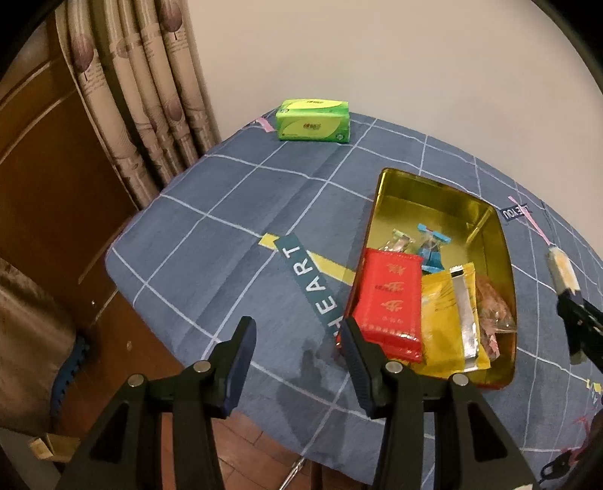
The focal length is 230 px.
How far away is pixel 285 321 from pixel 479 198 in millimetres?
381

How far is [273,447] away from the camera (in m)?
0.515

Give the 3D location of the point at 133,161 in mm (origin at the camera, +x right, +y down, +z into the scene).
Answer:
(-521, -315, 553)

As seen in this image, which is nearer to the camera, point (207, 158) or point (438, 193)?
point (438, 193)

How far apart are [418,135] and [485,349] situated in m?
0.470

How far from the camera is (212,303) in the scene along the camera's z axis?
22.7cm

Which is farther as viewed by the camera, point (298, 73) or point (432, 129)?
point (298, 73)

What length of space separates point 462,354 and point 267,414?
16.8 centimetres

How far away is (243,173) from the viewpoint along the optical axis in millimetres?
350

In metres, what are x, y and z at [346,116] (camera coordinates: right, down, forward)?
(0.086, -0.250, 0.341)

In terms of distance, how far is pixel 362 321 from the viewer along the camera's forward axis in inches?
6.03

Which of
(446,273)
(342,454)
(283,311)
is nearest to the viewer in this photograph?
(342,454)

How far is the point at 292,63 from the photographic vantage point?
1.445 ft

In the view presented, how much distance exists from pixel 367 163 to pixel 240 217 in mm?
223

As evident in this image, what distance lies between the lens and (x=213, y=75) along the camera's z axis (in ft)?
1.839

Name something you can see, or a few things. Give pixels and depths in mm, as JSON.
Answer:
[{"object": "green tissue pack", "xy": [313, 121], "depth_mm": 358}, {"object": "gold tin tray", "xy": [388, 192], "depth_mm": 294}, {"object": "yellow packet", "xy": [449, 313], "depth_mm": 159}, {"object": "red packet", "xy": [390, 298], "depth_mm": 166}]

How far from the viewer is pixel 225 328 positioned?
211 millimetres

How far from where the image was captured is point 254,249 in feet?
0.859
